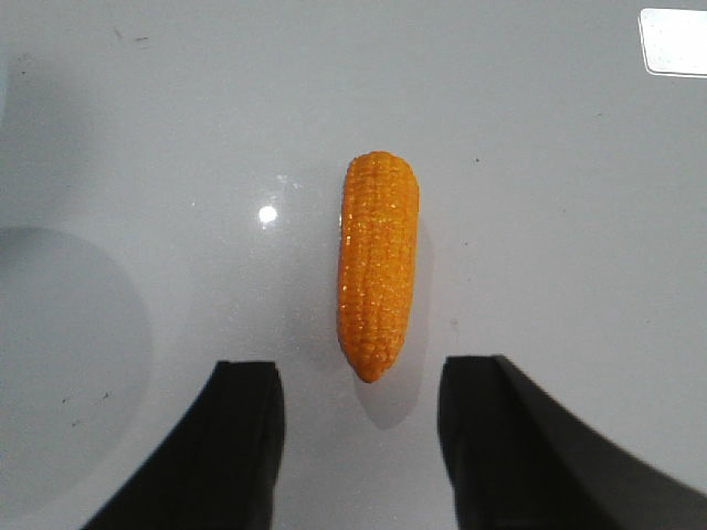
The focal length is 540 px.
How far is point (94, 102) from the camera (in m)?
0.41
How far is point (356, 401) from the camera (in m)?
0.30
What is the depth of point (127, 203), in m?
0.36
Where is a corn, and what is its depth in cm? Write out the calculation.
Pixel: (381, 195)
Endpoints: (369, 381), (383, 151)
Span in pixels = √((383 − 369)² + (381 − 151)²) = 230 px
Actual span ≈ 13.4 cm
Distance from the camera = focal length × actual span / span in pixels = 540 × 13.4 / 230 = 31.5 cm
